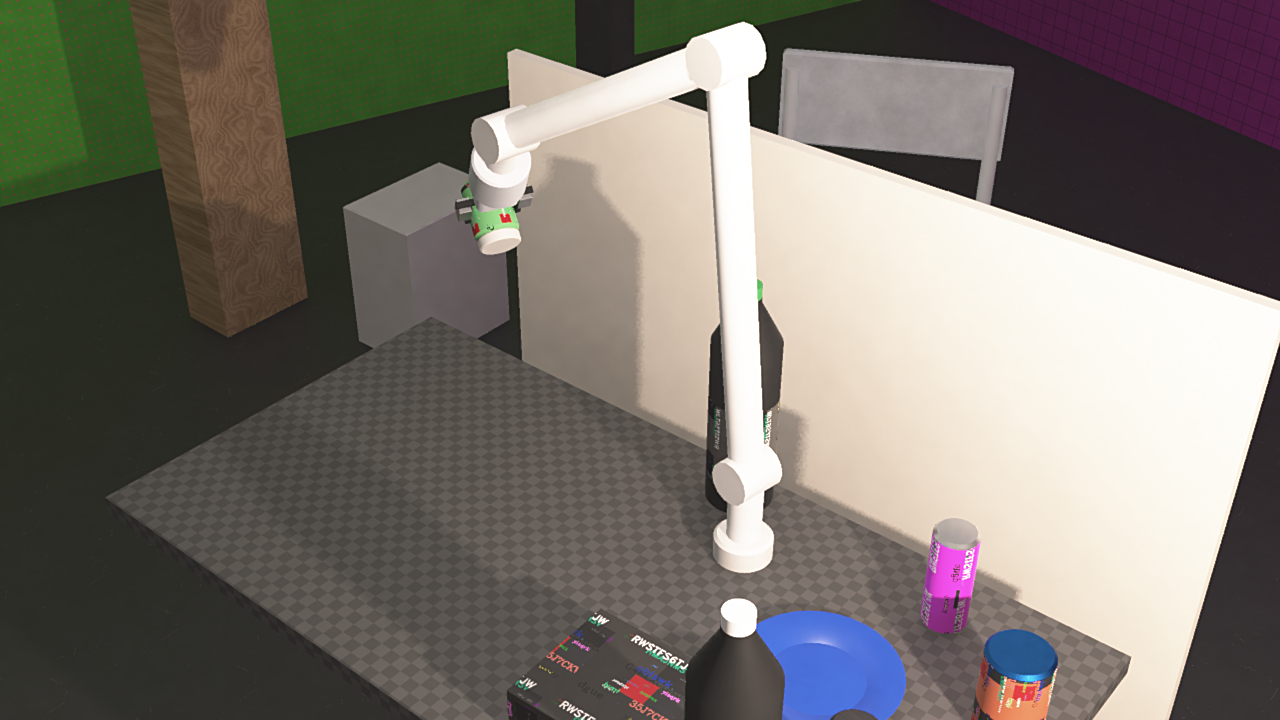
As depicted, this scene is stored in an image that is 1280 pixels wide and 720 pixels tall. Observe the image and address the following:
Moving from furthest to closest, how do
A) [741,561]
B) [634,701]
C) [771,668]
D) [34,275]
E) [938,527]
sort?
1. [34,275]
2. [741,561]
3. [938,527]
4. [634,701]
5. [771,668]

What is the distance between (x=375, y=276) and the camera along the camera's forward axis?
3275mm

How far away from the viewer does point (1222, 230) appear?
3.918 m

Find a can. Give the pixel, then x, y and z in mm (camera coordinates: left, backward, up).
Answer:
[950,575], at (-342, -1606, -238)

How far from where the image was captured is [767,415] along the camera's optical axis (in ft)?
5.778

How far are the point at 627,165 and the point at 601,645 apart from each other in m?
0.805

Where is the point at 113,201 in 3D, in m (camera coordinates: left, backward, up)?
(1.457, -4.030, 0.439)

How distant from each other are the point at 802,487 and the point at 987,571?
0.998 feet

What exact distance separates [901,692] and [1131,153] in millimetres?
3145

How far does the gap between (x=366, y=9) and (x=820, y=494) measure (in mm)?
2734

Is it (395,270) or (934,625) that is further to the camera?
(395,270)

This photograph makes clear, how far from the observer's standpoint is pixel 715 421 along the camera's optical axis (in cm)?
177.8

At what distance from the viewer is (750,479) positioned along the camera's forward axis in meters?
1.670

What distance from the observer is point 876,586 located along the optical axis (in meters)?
1.725

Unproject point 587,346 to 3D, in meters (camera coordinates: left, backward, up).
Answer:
(0.084, -2.341, 0.022)

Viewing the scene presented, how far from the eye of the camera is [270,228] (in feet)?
11.238

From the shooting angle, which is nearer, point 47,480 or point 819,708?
point 819,708

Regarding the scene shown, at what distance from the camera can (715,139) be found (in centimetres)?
149.5
